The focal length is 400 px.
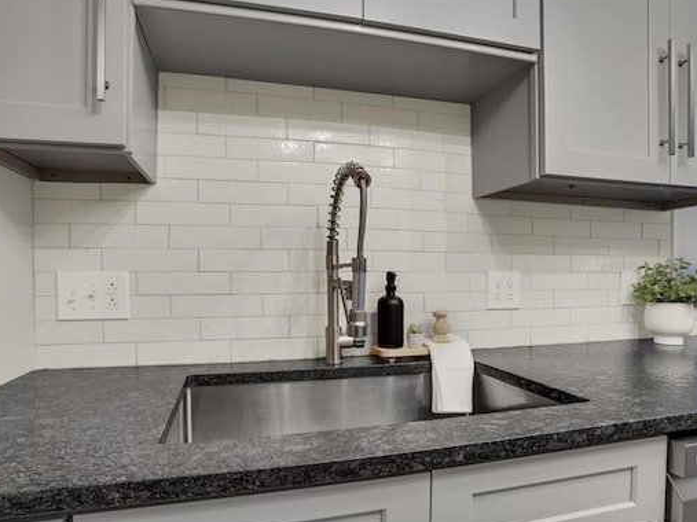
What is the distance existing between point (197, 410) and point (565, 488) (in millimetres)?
817

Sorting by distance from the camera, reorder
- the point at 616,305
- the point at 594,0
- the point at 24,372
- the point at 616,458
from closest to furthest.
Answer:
the point at 616,458
the point at 24,372
the point at 594,0
the point at 616,305

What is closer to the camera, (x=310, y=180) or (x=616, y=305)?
(x=310, y=180)

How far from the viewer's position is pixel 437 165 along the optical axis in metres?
1.34

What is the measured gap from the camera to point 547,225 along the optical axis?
1453mm

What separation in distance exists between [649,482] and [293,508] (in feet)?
2.14

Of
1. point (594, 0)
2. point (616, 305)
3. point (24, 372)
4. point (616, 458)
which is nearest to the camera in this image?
point (616, 458)

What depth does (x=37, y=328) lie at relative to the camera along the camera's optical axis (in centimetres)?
101

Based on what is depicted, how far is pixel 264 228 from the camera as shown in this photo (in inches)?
45.8

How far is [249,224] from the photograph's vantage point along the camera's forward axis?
1.15 metres

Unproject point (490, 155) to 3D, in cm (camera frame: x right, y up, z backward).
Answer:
(44, 33, -129)

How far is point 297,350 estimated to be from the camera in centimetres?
118

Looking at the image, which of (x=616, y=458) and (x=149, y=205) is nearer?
(x=616, y=458)

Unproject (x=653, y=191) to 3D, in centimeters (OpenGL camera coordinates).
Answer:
(100, 22, -136)

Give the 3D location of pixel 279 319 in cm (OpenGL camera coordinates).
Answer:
(-20, -17, -117)

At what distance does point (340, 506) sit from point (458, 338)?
0.74m

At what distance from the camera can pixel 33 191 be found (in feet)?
3.34

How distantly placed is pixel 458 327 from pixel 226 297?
74 cm

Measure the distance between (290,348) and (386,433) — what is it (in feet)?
1.91

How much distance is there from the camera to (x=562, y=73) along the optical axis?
3.61 feet

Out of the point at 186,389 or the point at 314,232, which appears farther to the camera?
the point at 314,232

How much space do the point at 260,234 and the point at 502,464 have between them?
32.4 inches

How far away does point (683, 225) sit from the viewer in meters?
1.78
